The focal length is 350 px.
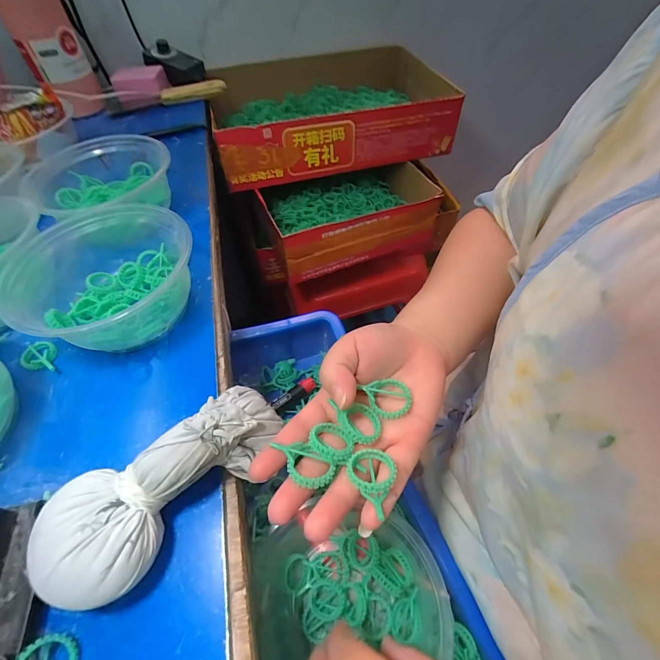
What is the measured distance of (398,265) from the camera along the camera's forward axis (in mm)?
712

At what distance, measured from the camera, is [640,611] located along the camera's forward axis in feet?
0.43

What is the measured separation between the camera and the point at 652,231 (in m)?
0.15

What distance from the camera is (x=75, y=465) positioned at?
23.0 centimetres

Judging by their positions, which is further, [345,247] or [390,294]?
[390,294]

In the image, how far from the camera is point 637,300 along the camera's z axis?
0.492 feet

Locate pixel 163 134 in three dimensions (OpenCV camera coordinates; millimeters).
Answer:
(-236, -277, 492)

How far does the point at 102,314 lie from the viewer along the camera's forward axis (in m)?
0.28

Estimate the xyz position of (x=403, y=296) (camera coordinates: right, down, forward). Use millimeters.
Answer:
(159, -72, 751)

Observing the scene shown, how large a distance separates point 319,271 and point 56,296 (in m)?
0.35

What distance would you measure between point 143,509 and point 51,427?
0.12 metres

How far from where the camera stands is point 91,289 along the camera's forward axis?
0.949 feet

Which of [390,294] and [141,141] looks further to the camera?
[390,294]

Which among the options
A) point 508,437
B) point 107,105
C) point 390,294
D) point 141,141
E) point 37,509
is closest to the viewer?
point 508,437

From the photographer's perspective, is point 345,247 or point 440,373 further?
point 345,247

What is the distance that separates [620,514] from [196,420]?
20.4cm

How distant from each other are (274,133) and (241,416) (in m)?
0.47

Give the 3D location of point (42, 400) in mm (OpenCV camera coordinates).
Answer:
(-215, 53, 260)

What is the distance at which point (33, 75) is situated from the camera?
495mm

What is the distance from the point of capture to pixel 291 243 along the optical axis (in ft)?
1.66

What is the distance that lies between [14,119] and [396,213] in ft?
1.58

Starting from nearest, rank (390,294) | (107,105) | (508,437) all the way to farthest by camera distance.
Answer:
(508,437) → (107,105) → (390,294)

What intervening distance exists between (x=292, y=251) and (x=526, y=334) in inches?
15.25
